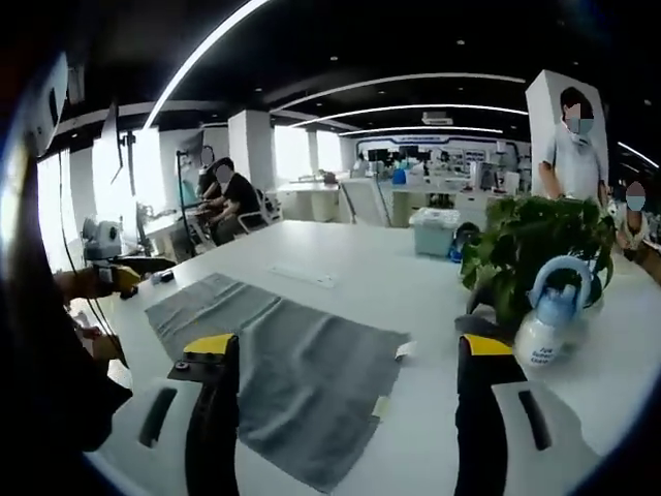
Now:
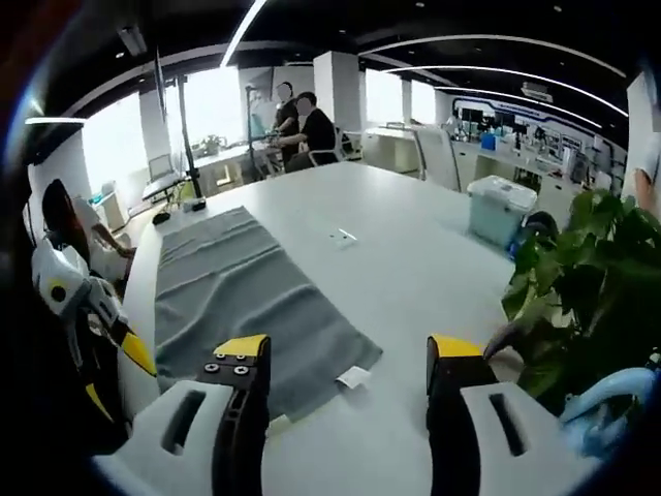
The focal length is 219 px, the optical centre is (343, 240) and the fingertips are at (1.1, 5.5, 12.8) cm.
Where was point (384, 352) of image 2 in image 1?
[411, 332]
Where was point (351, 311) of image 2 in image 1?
[372, 321]
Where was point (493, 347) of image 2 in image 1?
[471, 306]
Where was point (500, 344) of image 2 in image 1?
[474, 303]
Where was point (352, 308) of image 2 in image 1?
[371, 319]
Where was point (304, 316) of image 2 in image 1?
[343, 335]
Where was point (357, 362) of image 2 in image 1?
[400, 344]
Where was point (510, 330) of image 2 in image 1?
[476, 292]
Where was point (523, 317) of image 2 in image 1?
[481, 282]
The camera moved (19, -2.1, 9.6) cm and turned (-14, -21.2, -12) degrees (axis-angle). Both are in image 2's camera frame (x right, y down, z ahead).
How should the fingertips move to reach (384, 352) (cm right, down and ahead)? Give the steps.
Match in image 1: (411, 332)
Lens distortion: large, but it has little effect on this depth
Without the rotation = (411, 332) rotated by (14, 21.2, 12) degrees = (486, 307)
Parallax in x = 486 - 384 = 102 px
Pixels from centre = 486 - 343 = 143 px
Depth = (focal length * move right - pixels from centre * move ahead) / parallax = (219 * 19 - 143 * 9.6) / 102 = (4161 - 1372.8) / 102 = 2788.2 / 102 = 27.3 cm
Right of the camera ~ 5.7 cm
Down from the camera ~ 15.6 cm
From the fingertips = (right, down, depth) - fingertips = (5.7, 15.6, 27.3) - (1.1, 5.5, 12.8) = (4.6, 10.1, 14.5) cm
Between the fingers? no
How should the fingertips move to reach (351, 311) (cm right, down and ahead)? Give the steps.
Match in image 1: (372, 321)
Lens distortion: small
Without the rotation = (372, 321) rotated by (14, 21.2, 12) degrees = (444, 283)
Parallax in x = 444 - 351 = 93 px
Pixels from centre = 444 - 343 = 101 px
Depth = (focal length * move right - pixels from centre * move ahead) / parallax = (219 * 19 - 101 * 9.6) / 93 = (4161 - 969.6) / 93 = 3191.4 / 93 = 34.3 cm
Right of the camera ~ 1.3 cm
Down from the camera ~ 11.5 cm
From the fingertips = (right, down, depth) - fingertips = (1.3, 11.5, 34.3) - (1.1, 5.5, 12.8) = (0.2, 6.0, 21.5) cm
Between the fingers? no
